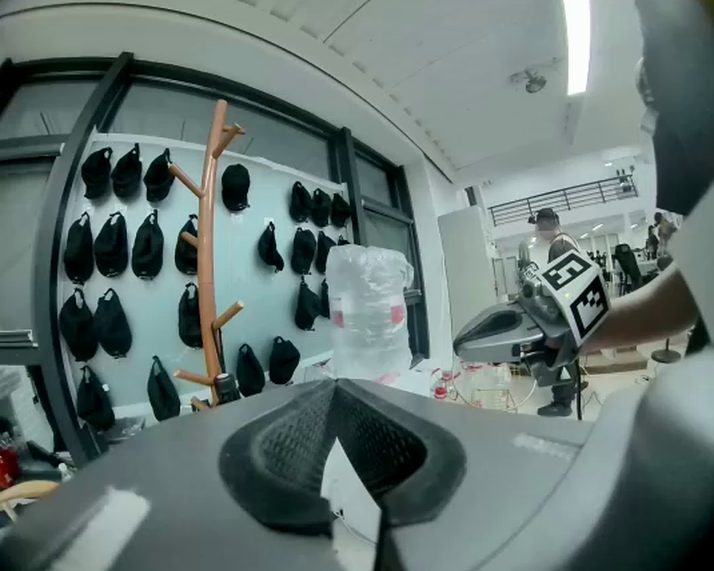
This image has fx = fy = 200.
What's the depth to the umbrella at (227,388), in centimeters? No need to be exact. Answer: 31 centimetres.
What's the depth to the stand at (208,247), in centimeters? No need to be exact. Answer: 35 centimetres.
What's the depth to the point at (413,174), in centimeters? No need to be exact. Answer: 218 centimetres.
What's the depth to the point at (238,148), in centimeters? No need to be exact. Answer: 95 centimetres.
